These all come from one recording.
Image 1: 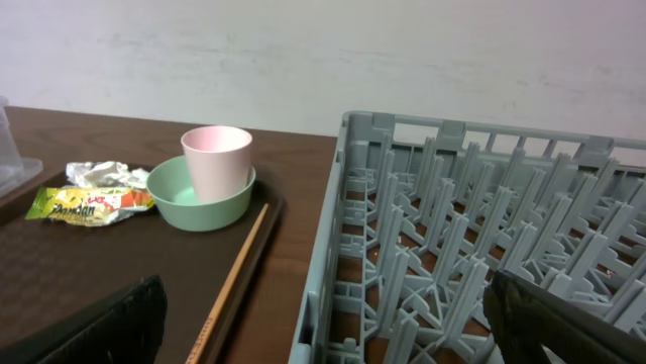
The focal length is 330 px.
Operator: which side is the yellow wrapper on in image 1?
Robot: Left
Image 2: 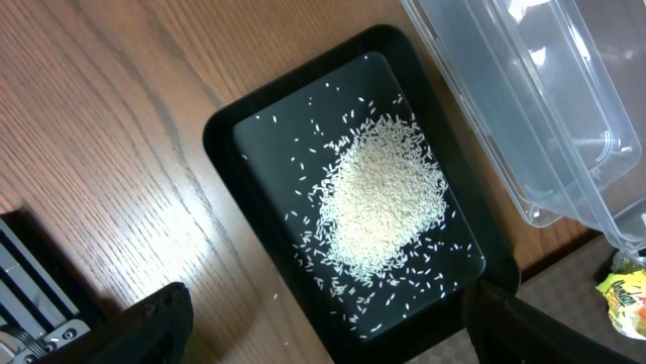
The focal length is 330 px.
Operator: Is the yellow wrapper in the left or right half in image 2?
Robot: Right
